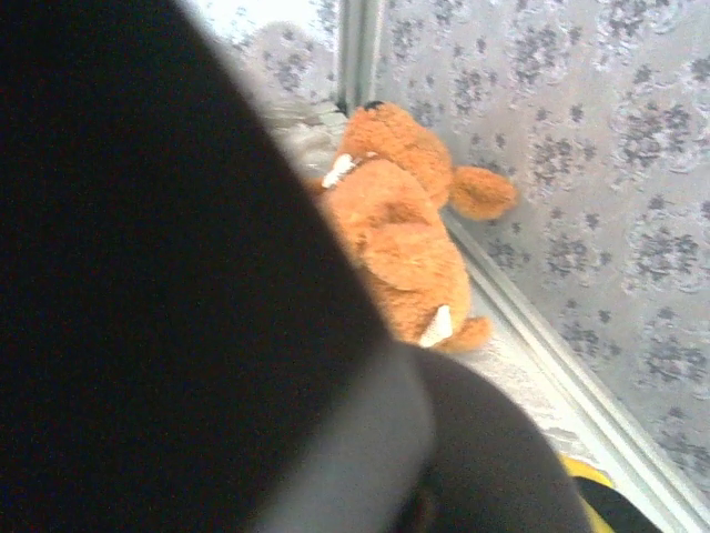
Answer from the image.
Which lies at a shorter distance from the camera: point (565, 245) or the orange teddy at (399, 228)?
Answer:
the orange teddy at (399, 228)
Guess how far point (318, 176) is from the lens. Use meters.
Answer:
0.476 m
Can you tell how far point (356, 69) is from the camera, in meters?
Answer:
0.548 m
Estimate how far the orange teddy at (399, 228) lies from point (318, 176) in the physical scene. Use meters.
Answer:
0.218 m
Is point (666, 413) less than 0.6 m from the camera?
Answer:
yep
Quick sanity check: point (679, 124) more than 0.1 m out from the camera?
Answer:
yep
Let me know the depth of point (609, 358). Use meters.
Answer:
0.369 m
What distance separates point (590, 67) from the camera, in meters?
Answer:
0.295 m
